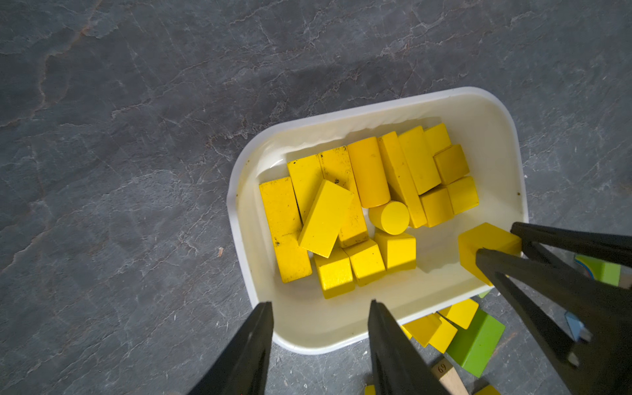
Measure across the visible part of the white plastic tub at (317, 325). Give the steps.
True size ≈ 16.2 cm
Opposite edges: (358, 107), (404, 323)
Size in the image = √((404 − 358)² + (323 − 107)²) = 221 px
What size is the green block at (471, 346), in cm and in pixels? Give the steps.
True size ≈ 6.0 cm
Opposite edges: (461, 366), (489, 315)
Size in the image = √((489 − 461)² + (366 − 315)²) = 58 px
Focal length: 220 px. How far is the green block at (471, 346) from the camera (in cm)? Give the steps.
Distance from the camera = focal length × true size ÷ size in the image = 220 × 6.0 ÷ 58 = 22.8 cm
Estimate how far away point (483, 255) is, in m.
0.168
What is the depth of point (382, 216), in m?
0.205
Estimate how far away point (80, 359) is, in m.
0.194
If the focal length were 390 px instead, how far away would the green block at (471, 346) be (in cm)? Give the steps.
Distance from the camera = focal length × true size ÷ size in the image = 390 × 6.0 ÷ 58 = 40.3 cm
